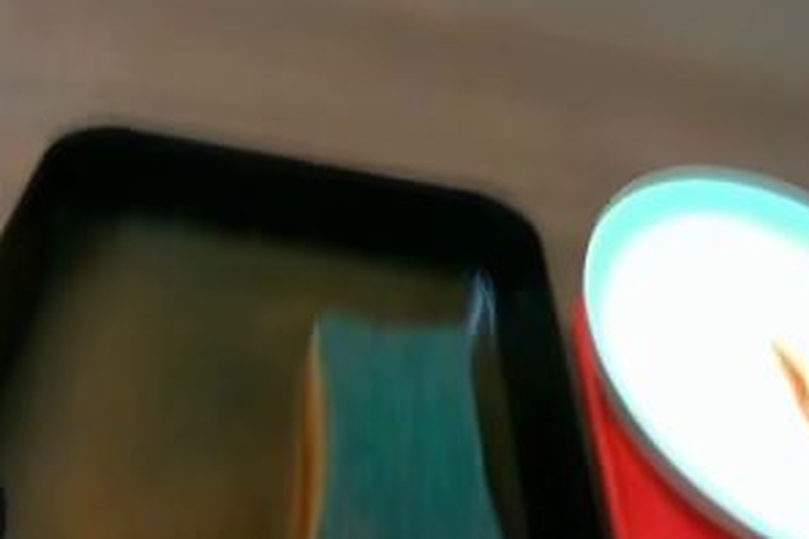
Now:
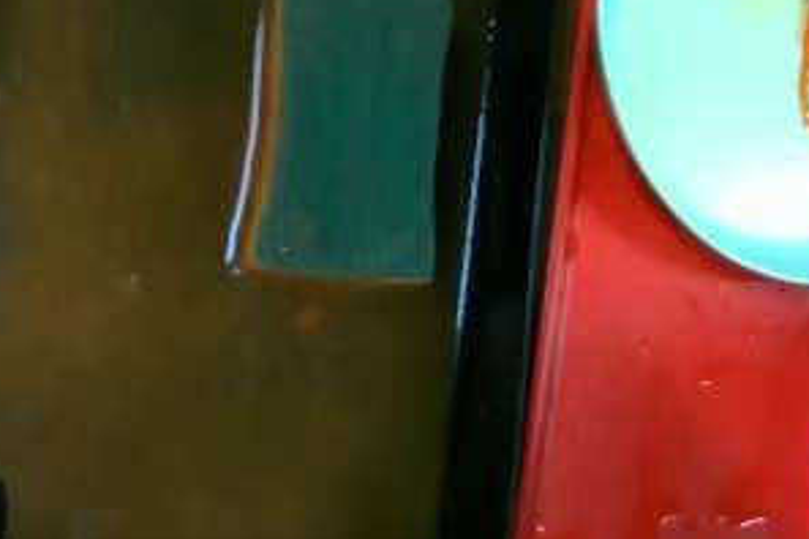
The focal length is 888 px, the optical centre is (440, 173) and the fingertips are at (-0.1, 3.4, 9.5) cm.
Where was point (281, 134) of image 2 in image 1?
[329, 451]
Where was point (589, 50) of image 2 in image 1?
[601, 396]
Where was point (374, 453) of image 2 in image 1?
out of view
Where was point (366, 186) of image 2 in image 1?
[420, 488]
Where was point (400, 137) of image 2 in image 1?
[445, 444]
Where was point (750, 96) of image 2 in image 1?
[762, 424]
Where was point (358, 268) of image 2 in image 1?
out of view
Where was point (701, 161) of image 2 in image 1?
[743, 474]
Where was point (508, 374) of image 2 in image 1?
out of view
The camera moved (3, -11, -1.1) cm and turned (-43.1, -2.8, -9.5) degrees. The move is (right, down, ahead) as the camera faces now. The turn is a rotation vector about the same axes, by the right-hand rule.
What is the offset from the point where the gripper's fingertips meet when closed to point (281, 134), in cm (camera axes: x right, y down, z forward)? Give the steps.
Same point in image 1: (329, 451)
Lens distortion: small
Without the rotation = (329, 451) rotated by (43.1, 2.8, 9.5) degrees = (382, -272)
Disparity in y = -272 − 134 = -406 px
Pixels from centre = -272 − 173 = -445 px
Depth = (focal length × move down − pixels from centre × move ahead) ÷ disparity = (888 × (-11) − (-445) × (-1.1)) ÷ (-406) = (-9768 − 489.5) ÷ (-406) = -10257.5 ÷ (-406) = 25.3 cm
Right of the camera = (x − centre x) × depth ÷ focal length = (281 − 440) × 25.3 ÷ 888 = -4.5 cm
Down from the camera = (y − centre y) × depth ÷ focal length = (134 − 173) × 25.3 ÷ 888 = -1.1 cm
Offset = (right, down, depth) − fingertips = (-4.5, -1.1, 25.3) − (-0.1, 3.4, 9.5) = (-4.4, -4.5, 15.8) cm
Between the fingers? no
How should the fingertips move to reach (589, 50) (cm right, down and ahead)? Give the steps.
Same point in image 1: (601, 396)
Lens distortion: small
Without the rotation = (601, 396) rotated by (43.1, 2.8, 9.5) degrees = (685, -284)
Disparity in y = -284 − 50 = -334 px
Pixels from centre = -284 − 173 = -457 px
Depth = (focal length × move down − pixels from centre × move ahead) ÷ disparity = (888 × (-11) − (-457) × (-1.1)) ÷ (-334) = (-9768 − 502.7) ÷ (-334) = -10270.7 ÷ (-334) = 30.8 cm
Right of the camera = (x − centre x) × depth ÷ focal length = (589 − 440) × 30.8 ÷ 888 = 5.2 cm
Down from the camera = (y − centre y) × depth ÷ focal length = (50 − 173) × 30.8 ÷ 888 = -4.3 cm
Offset = (right, down, depth) − fingertips = (5.2, -4.3, 30.8) − (-0.1, 3.4, 9.5) = (5.3, -7.7, 21.3) cm
Between the fingers? no
